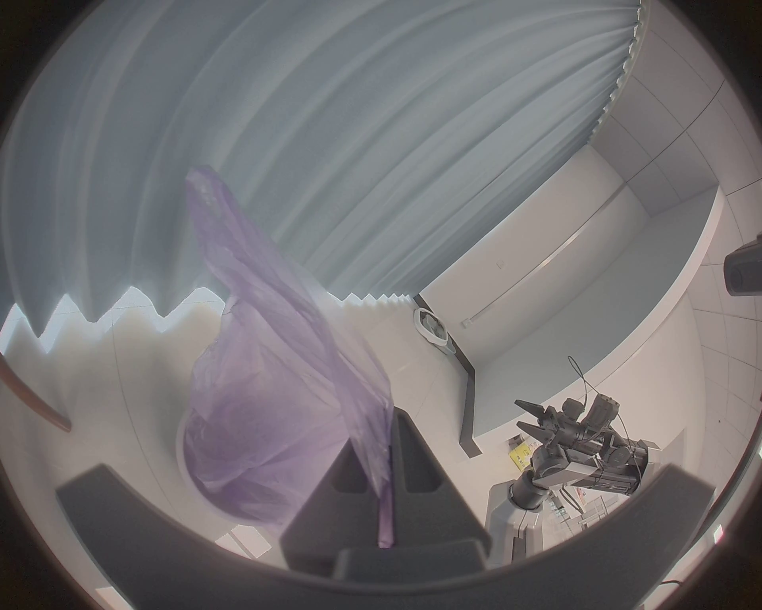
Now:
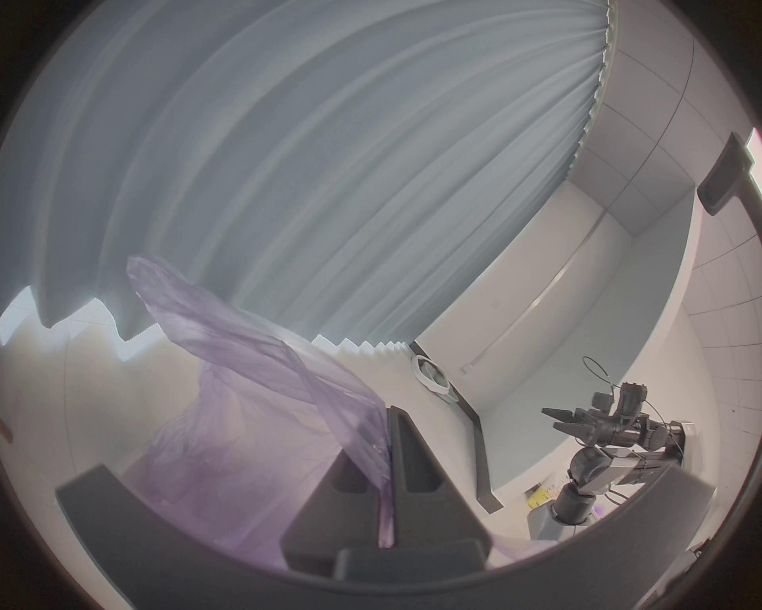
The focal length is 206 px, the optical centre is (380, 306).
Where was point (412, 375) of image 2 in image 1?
[414, 326]
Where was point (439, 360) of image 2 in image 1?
[441, 313]
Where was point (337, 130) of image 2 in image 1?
[328, 119]
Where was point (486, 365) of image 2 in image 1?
[485, 322]
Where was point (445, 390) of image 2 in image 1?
[444, 342]
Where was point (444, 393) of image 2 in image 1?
[442, 345]
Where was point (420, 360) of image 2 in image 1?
[422, 313]
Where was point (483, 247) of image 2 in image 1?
[490, 207]
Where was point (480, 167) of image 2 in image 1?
[481, 135]
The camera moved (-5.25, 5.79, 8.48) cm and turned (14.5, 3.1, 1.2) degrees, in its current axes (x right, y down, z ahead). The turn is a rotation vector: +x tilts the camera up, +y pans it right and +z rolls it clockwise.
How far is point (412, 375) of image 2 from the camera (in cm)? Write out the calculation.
In image 1: (414, 326)
Lens distortion: small
Corrected for the turn = (414, 326) rotated by (-14.5, -3.1, -1.2) degrees = (405, 380)
Parallax in x = 405 - 412 = -7 px, too small to triangulate
Depth ≈ 156.6 cm
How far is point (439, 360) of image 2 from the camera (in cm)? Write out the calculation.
In image 1: (441, 313)
Lens distortion: small
Corrected for the turn = (441, 313) rotated by (-14.5, -3.1, -1.2) degrees = (432, 365)
Parallax in x = 432 - 439 = -7 px, too small to triangulate
Depth ≈ 199.9 cm
